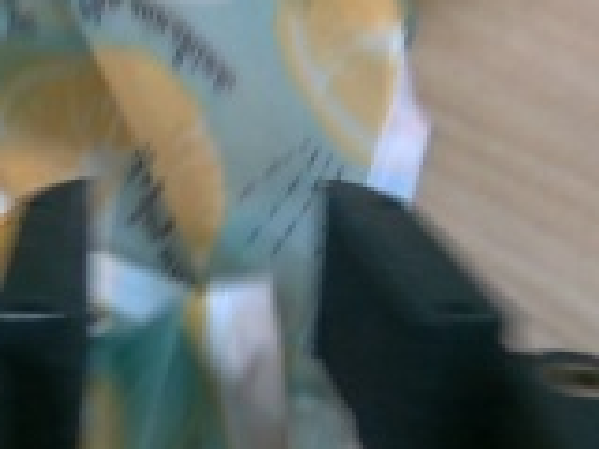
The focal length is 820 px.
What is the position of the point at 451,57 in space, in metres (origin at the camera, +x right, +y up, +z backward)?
(0.032, 0.037, -0.188)

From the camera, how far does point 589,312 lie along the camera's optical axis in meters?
0.161

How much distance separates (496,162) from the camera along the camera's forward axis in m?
0.175

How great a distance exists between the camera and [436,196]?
0.170m

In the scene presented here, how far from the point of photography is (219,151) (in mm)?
114

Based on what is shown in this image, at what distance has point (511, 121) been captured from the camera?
0.181m

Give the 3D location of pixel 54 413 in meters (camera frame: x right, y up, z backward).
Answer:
(-0.022, -0.017, -0.072)

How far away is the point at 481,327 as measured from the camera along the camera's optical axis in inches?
2.88

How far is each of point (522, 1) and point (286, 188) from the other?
4.27 inches

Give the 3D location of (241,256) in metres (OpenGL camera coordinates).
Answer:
(-0.008, -0.004, -0.113)

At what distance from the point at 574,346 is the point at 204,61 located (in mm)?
87

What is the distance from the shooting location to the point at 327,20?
14.1cm

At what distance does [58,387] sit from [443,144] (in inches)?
4.75

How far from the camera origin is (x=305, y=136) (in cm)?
11.8

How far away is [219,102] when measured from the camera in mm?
114
